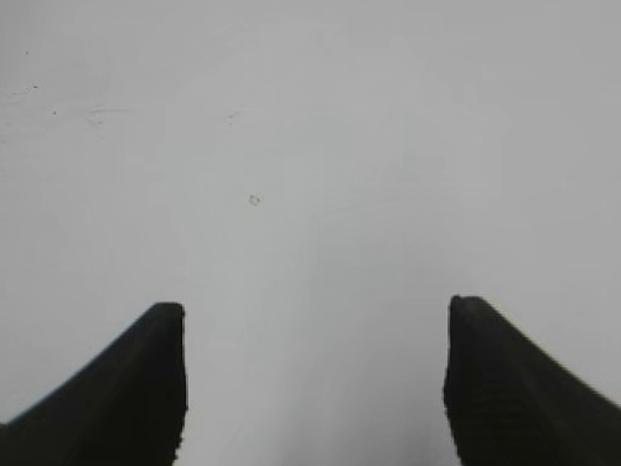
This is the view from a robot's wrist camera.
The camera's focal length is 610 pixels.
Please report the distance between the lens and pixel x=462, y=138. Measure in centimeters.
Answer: 45.8 centimeters.
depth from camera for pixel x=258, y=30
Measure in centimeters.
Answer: 51.9 centimeters.
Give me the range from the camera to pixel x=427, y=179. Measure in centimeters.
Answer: 43.3 centimeters.
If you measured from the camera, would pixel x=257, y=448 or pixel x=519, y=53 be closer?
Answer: Pixel x=257, y=448.
